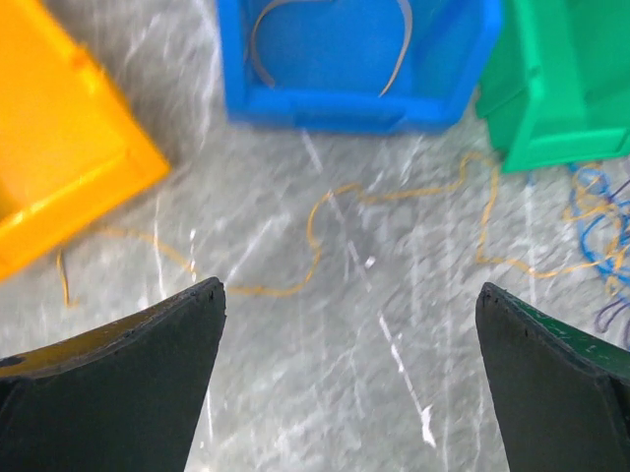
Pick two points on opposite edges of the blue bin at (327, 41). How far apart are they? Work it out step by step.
Actual size ≈ 14.9 cm
Edge pixels: (224, 66), (483, 66)
Size in the image = 483 - 224 = 259 px
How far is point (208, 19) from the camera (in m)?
0.30
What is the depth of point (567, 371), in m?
0.08
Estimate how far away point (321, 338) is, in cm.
31.0
